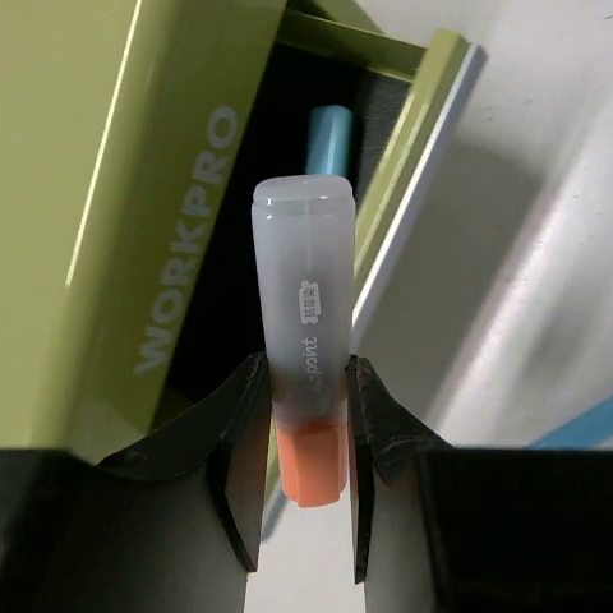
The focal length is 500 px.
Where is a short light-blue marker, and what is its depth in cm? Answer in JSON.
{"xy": [328, 138], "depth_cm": 25.3}
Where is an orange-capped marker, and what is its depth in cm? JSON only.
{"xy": [303, 294], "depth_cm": 11.6}
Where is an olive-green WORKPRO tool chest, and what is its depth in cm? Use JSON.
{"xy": [45, 192], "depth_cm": 20.1}
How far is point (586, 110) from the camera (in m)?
0.286
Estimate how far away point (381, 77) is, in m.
0.255
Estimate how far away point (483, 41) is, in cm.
31.2
